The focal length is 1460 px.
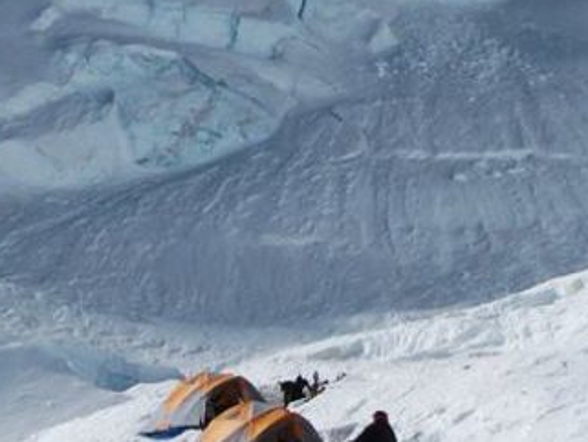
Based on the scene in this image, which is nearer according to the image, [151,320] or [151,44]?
[151,320]

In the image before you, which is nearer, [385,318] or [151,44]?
[385,318]

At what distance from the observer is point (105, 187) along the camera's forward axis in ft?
143

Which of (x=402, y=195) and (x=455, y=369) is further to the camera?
(x=402, y=195)

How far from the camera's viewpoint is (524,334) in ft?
70.3

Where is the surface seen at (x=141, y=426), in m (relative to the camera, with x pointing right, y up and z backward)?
(-2.17, -2.93, -21.04)

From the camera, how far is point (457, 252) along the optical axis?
40977 millimetres

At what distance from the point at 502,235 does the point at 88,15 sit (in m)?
16.2

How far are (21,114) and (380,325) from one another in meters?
13.8

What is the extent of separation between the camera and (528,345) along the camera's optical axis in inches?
808

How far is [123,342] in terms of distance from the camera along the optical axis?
36425 millimetres

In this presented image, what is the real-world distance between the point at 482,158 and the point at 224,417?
28324 millimetres

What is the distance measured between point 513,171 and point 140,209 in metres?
11.3

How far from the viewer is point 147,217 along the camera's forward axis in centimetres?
4196

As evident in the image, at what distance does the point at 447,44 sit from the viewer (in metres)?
51.0

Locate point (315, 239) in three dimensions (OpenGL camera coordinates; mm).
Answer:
(620, -511, -41091)

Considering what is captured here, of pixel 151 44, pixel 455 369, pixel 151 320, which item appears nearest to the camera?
pixel 455 369

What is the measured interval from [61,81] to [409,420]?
30.6 metres

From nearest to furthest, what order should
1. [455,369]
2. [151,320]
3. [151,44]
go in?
[455,369], [151,320], [151,44]

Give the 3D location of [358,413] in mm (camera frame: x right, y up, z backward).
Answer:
(800, -2394, -18272)

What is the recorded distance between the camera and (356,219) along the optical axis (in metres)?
42.0

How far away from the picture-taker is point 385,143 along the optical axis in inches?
1779

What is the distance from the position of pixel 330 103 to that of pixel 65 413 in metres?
19.2
